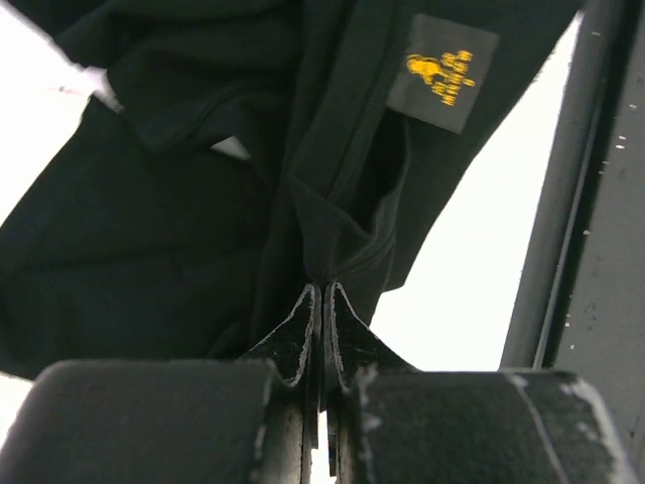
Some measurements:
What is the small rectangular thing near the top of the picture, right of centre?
A label on the fabric
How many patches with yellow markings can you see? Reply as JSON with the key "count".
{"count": 1}
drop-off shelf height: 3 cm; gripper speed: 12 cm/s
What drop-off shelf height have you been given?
The drop-off shelf height is 3 cm.
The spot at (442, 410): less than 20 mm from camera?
No
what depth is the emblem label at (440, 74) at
Approx. 194 mm
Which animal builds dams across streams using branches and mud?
A beaver
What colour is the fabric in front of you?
The fabric is black.
